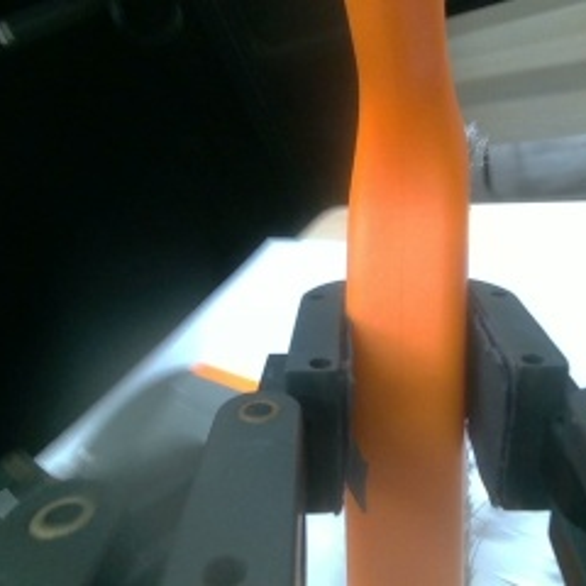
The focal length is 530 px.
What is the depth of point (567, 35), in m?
1.278
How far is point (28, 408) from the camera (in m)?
0.925
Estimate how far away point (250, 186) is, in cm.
129.2
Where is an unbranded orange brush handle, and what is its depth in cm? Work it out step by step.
Pixel: (408, 189)
Endpoints: (347, 293), (465, 293)
Span in the image = 465 − 347 = 118 px
Real span ≈ 2.0 cm
Depth = focal length × real span ÷ span in the image = 530 × 2.0 ÷ 118 = 9.0 cm
